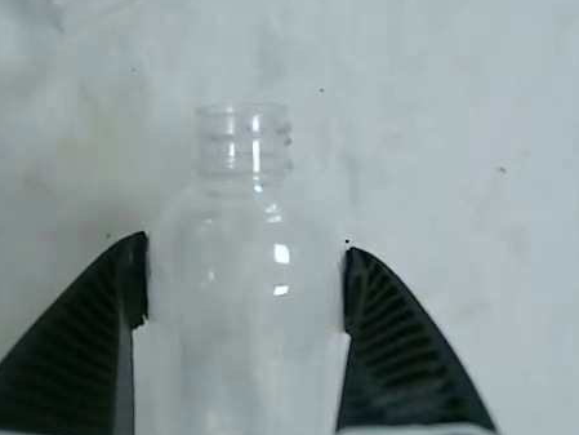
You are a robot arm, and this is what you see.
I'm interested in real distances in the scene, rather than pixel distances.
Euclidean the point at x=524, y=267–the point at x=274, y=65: 0.103 meters
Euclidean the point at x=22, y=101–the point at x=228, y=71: 0.059 meters
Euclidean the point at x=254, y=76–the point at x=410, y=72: 0.051 meters
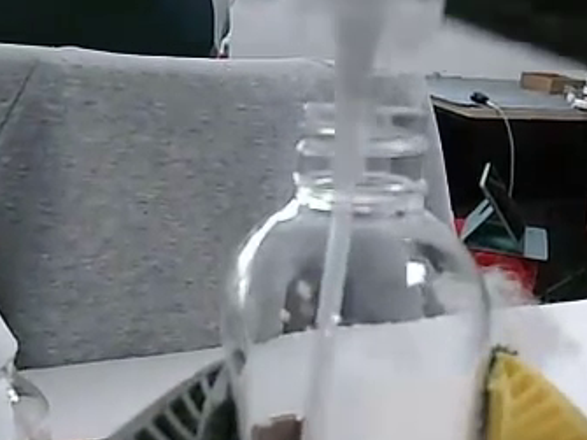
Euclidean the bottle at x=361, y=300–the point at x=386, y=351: 0.009 meters
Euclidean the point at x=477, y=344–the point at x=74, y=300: 0.472 meters
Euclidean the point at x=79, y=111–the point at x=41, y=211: 0.072 meters
